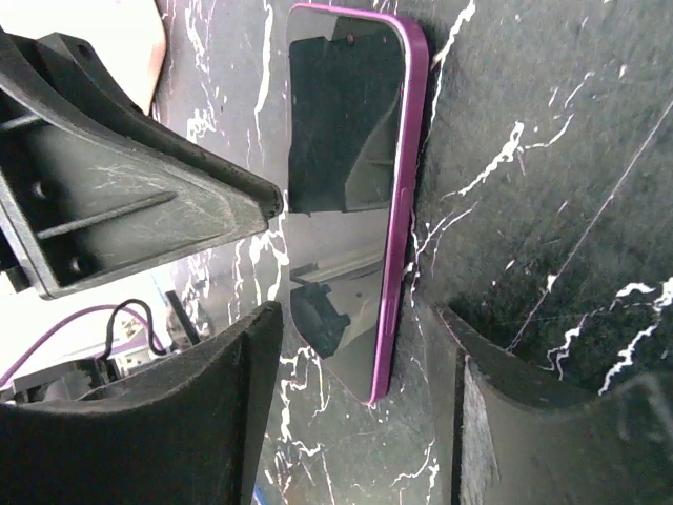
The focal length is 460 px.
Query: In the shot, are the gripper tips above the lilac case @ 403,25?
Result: no
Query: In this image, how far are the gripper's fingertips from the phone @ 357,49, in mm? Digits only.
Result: 82
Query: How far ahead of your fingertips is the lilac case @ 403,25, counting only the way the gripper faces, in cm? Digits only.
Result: 4.3
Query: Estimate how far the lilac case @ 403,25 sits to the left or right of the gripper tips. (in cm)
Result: 1.6 to the right
